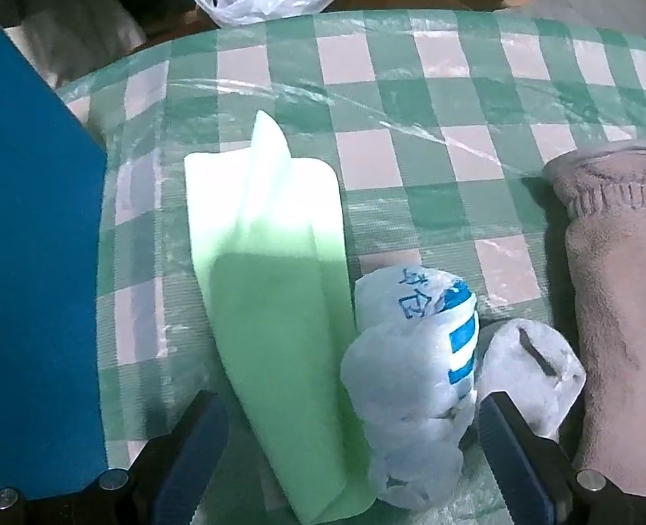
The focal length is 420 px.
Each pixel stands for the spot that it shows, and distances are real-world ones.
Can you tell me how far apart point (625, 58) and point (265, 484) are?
0.36 metres

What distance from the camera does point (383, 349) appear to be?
5.19 inches

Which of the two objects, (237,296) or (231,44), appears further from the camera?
(231,44)

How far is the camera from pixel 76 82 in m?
0.22

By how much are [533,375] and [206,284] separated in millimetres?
135

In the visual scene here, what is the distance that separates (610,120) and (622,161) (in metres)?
0.10

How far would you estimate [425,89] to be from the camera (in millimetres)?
219

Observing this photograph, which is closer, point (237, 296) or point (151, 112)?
point (237, 296)

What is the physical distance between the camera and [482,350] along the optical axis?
0.15 m

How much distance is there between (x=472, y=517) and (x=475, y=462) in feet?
0.09

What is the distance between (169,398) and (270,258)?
73 mm

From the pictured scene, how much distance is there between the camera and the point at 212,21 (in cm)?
35.9

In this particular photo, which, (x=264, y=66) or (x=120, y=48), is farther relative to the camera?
(x=120, y=48)

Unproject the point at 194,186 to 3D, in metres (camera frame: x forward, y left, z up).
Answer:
(0.184, 0.060, 0.035)

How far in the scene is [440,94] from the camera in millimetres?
219

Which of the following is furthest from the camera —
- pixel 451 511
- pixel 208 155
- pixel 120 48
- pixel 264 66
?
pixel 120 48

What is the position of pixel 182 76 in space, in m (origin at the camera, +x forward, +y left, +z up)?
(0.213, 0.082, 0.108)

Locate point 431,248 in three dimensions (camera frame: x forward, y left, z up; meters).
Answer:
(0.195, -0.052, 0.007)

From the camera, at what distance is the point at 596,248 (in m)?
0.15

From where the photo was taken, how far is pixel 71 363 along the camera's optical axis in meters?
0.15

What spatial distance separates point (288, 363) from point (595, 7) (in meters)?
1.26

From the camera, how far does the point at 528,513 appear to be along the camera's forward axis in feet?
0.22

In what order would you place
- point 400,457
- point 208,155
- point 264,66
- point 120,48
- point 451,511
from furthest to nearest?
1. point 120,48
2. point 264,66
3. point 208,155
4. point 451,511
5. point 400,457
